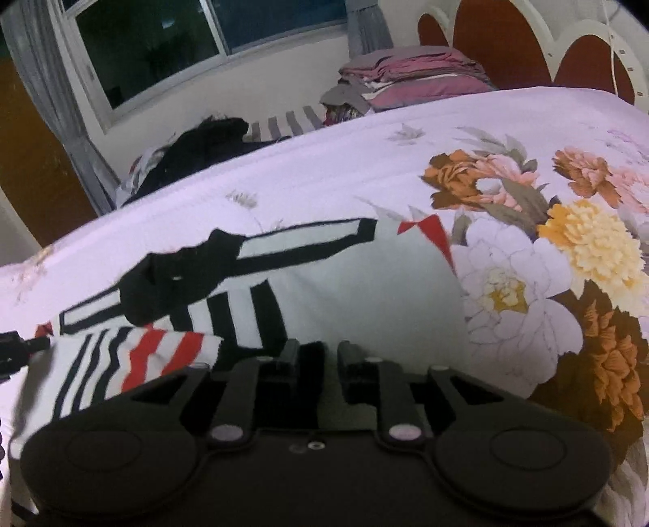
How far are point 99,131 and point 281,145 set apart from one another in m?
1.805

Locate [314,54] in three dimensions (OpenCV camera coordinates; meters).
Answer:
(-0.024, -1.263, 1.392)

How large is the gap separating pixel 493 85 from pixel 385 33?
0.945m

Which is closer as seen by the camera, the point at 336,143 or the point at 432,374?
the point at 432,374

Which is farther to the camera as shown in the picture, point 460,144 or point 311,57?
point 311,57

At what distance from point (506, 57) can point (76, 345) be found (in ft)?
4.698

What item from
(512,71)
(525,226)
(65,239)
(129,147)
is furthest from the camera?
(129,147)

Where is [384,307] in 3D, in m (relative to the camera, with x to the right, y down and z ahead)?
(0.041, 0.019, 0.184)

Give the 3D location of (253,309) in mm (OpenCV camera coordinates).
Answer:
(-48, 25, 216)

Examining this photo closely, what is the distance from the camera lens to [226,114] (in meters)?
1.518

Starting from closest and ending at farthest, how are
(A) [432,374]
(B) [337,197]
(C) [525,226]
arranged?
(A) [432,374]
(C) [525,226]
(B) [337,197]

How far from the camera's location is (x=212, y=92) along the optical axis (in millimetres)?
1436

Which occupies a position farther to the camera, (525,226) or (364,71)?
(364,71)

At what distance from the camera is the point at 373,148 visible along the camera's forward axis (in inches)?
13.97

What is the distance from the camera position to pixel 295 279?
8.82 inches

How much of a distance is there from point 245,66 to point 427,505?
1.868 m

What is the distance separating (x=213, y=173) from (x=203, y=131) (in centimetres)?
87.0

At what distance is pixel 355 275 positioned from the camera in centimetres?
21.1

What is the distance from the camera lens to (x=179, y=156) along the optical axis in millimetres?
1054

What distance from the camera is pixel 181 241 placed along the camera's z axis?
327mm

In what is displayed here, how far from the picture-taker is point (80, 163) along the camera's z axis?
1.361 meters

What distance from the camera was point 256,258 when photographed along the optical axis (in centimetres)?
26.2

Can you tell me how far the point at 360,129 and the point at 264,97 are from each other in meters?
1.427
